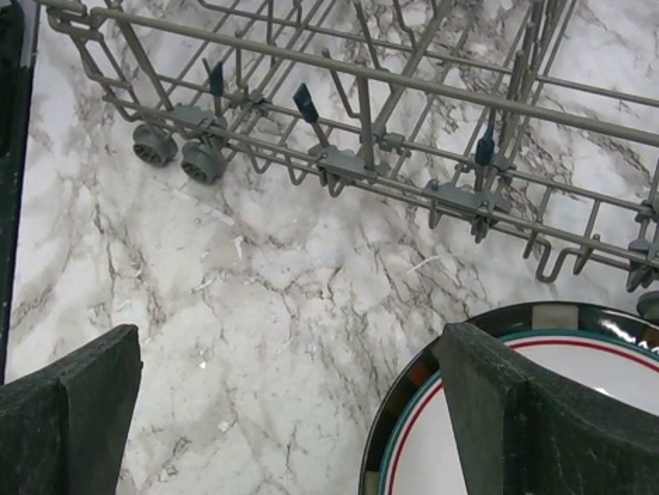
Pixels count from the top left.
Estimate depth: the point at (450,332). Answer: 141 millimeters, roughly.
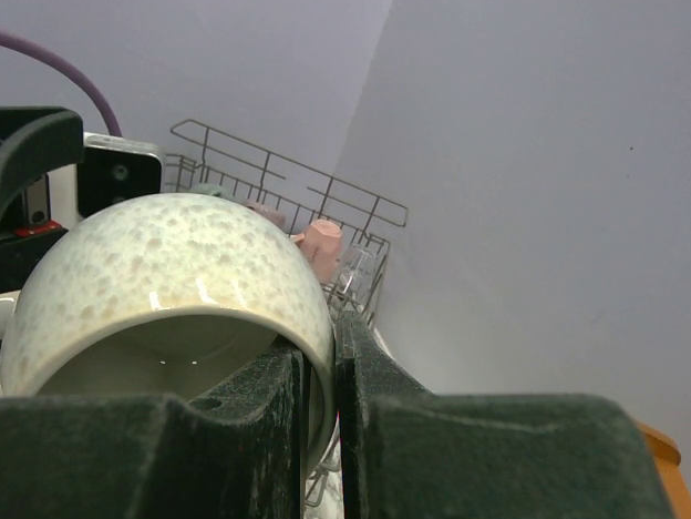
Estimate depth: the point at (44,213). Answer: 206 millimeters, roughly.
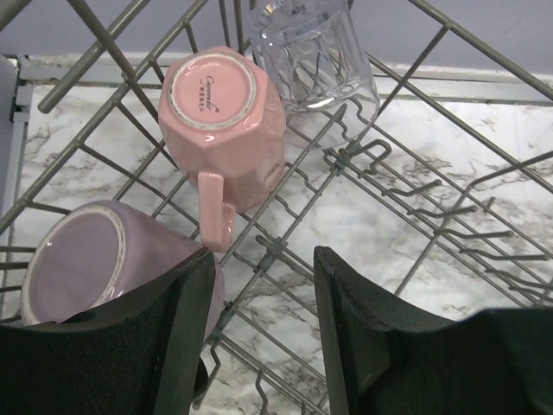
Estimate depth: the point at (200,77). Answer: 181 millimeters, roughly.
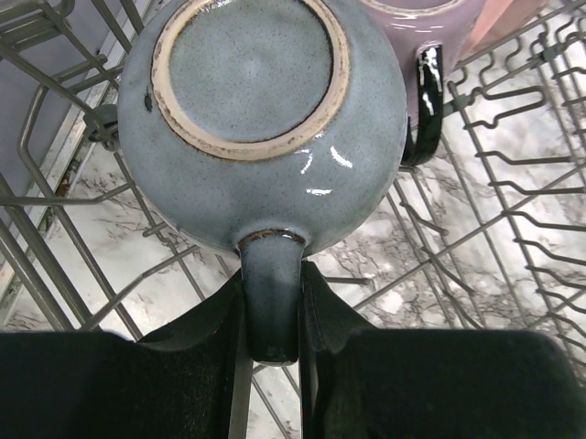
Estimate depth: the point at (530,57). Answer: 338 millimeters, roughly.
